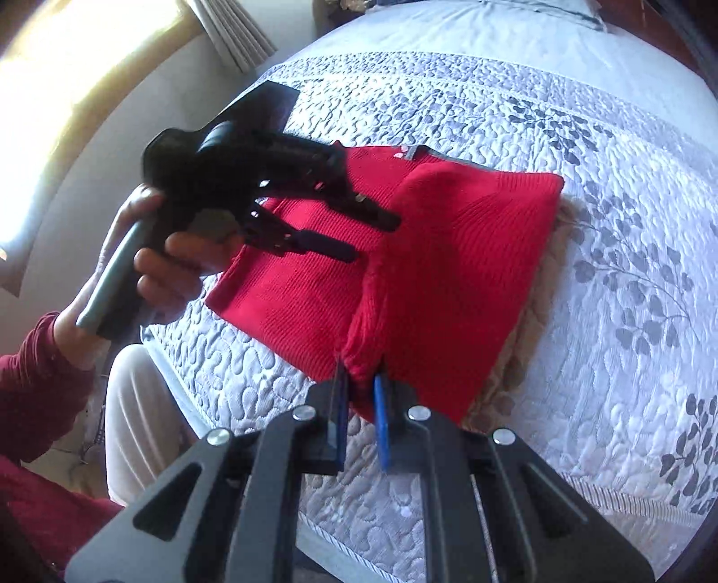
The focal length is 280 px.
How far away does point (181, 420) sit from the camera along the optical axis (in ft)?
1.002

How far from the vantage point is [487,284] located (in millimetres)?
185

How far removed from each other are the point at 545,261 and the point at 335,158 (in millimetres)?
205

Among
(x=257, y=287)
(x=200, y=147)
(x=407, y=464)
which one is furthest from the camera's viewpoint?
(x=257, y=287)

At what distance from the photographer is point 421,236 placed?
19.6cm

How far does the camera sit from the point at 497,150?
0.292m

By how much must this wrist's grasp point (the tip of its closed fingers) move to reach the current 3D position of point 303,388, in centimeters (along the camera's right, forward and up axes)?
(-5.3, 10.6, -4.8)

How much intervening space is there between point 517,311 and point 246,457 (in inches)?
7.67

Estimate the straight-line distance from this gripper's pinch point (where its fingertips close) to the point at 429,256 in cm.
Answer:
10.1

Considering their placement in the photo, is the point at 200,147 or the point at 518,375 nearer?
the point at 200,147

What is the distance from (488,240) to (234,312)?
0.256 metres

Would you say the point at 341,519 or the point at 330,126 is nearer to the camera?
the point at 341,519

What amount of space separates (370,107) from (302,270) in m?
0.337

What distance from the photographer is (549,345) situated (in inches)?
7.26

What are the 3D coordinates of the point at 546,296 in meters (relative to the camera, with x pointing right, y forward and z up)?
(0.162, 0.201, -0.002)

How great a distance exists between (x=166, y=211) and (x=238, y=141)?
64 millimetres

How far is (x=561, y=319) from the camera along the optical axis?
18.9 cm

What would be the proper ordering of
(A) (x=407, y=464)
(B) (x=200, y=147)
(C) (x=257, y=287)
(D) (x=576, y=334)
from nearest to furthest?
(A) (x=407, y=464) < (B) (x=200, y=147) < (D) (x=576, y=334) < (C) (x=257, y=287)

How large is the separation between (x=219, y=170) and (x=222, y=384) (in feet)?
0.746

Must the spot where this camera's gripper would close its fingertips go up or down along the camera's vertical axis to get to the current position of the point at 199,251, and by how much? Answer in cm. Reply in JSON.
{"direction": "up", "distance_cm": 6.2}

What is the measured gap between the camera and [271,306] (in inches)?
10.19

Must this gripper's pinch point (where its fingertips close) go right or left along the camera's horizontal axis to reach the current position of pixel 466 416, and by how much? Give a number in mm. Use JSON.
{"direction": "right", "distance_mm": 80}

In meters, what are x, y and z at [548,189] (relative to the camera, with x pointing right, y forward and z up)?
(0.183, 0.209, 0.102)

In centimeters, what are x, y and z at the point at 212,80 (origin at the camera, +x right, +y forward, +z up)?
(-70.1, 86.9, 101.7)

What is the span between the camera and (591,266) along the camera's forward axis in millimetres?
195

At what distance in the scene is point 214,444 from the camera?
0.060m

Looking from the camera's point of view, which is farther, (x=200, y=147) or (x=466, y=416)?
(x=466, y=416)
